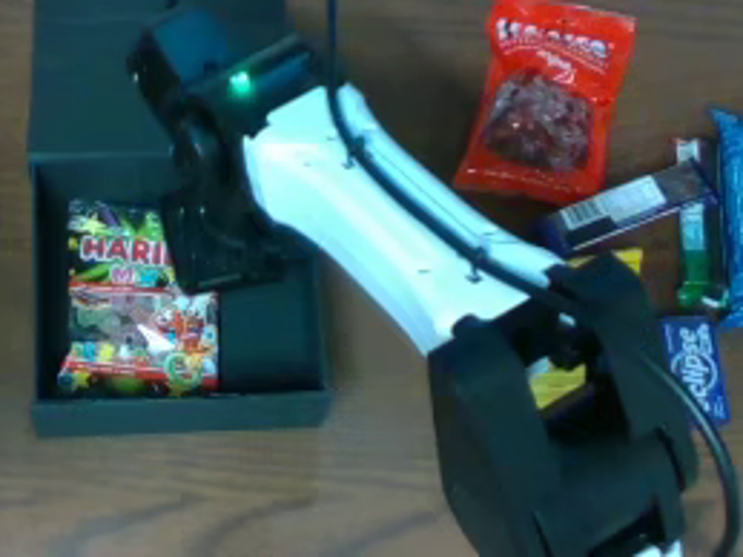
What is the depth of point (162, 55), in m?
0.746
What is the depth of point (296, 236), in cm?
84.2
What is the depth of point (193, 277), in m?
0.833
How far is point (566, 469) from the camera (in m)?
0.537
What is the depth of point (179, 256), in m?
0.837
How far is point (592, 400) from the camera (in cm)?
57.1
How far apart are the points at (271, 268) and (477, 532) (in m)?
0.291
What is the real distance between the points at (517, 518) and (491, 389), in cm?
5.9
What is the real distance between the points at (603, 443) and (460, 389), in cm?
8.1
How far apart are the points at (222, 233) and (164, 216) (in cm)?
6.6
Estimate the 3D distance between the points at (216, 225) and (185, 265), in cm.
5.0
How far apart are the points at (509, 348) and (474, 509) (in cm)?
9.0
